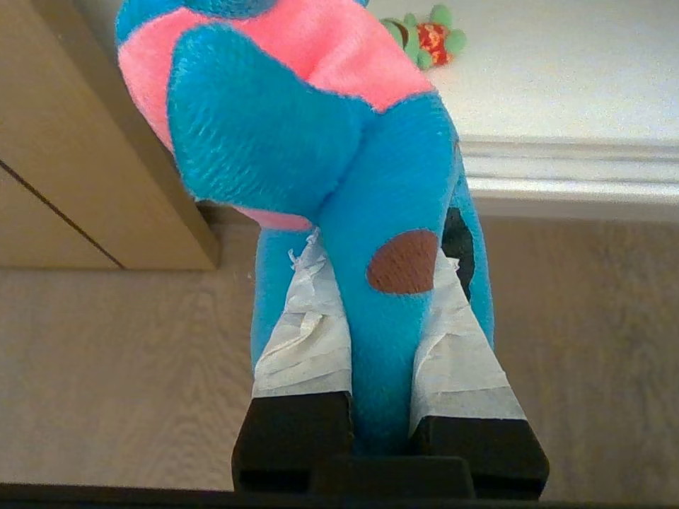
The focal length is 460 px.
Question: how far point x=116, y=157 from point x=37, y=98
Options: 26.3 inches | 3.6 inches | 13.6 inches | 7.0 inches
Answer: 3.6 inches

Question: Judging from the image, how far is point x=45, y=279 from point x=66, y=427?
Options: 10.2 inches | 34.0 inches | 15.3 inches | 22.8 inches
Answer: 10.2 inches

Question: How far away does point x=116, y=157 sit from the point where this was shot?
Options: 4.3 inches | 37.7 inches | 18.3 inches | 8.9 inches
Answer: 18.3 inches

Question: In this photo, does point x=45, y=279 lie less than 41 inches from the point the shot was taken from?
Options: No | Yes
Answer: Yes

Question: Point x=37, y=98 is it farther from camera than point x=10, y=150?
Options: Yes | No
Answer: No

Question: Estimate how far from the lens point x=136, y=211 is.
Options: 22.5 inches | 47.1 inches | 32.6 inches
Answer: 22.5 inches

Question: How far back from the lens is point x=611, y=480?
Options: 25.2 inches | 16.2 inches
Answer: 25.2 inches

